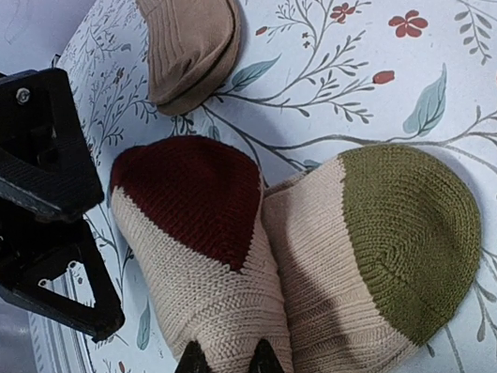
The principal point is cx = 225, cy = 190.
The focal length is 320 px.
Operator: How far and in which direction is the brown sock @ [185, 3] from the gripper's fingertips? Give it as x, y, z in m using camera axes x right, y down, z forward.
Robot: (-0.034, -0.201, 0.132)
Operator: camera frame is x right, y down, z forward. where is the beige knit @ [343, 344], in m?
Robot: (0.036, 0.048, 0.086)
